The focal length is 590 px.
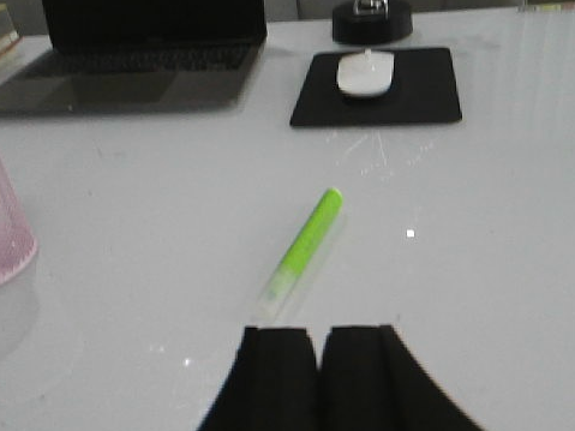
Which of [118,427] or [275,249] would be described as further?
[275,249]

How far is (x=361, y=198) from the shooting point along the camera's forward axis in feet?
1.498

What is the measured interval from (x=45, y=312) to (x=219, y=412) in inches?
12.98

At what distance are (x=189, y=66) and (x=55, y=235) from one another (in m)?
0.330

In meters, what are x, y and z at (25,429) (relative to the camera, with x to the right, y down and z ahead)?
(-0.133, 0.109, 0.310)

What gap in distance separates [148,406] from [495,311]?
0.200 metres

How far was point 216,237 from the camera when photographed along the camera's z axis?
1.424 feet

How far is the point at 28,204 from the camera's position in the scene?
1.650 ft

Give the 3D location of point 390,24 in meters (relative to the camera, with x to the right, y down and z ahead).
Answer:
(0.131, -0.242, 0.745)

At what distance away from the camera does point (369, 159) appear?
0.508 meters

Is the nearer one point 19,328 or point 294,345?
point 294,345

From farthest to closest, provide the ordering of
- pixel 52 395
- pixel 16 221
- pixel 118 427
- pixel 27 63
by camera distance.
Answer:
1. pixel 27 63
2. pixel 16 221
3. pixel 52 395
4. pixel 118 427

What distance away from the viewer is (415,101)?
0.593 m

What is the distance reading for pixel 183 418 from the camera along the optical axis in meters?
0.304

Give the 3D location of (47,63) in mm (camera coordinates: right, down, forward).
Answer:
(-309, -196, 778)

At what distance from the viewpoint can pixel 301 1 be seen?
0.992 meters

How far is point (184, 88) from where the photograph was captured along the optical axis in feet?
2.185

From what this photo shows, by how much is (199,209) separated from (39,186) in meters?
0.160

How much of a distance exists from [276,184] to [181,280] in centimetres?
13.0

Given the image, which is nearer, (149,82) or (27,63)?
(149,82)

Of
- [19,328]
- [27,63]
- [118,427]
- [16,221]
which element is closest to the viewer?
[118,427]

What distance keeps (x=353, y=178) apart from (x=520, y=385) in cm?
22.9

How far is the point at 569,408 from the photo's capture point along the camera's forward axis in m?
0.282
